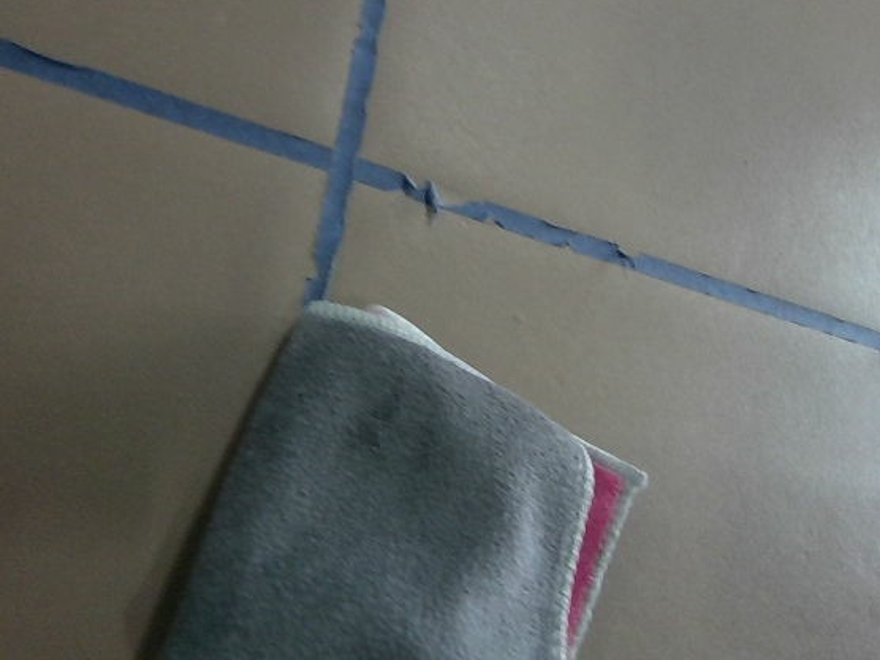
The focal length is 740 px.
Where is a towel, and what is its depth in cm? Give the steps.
Pixel: (405, 513)
Edges: (228, 467), (589, 608)
Apparent span = √((589 − 228)² + (608 − 467)²) = 388 px
True span ≈ 13.9 cm
Distance from the camera = focal length × true span / apparent span = 740 × 13.9 / 388 = 26.5 cm
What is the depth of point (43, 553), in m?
0.20
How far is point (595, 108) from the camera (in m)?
0.34
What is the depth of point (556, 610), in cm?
26.1
